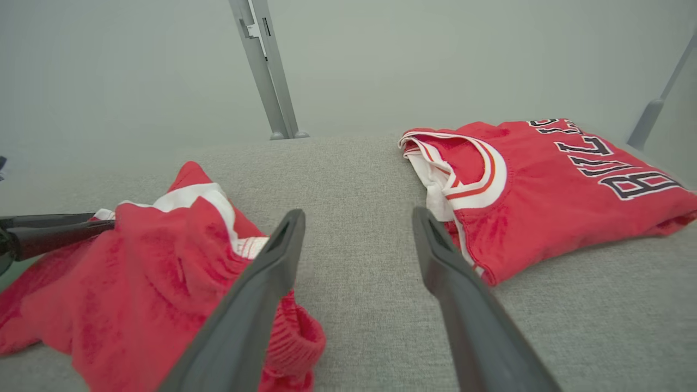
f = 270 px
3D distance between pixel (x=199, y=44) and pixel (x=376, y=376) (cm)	73.2
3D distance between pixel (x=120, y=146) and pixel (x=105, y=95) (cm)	15.5
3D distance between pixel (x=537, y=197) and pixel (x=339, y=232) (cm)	15.7
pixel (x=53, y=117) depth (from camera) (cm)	71.1
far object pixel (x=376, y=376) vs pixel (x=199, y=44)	pixel (x=199, y=44)
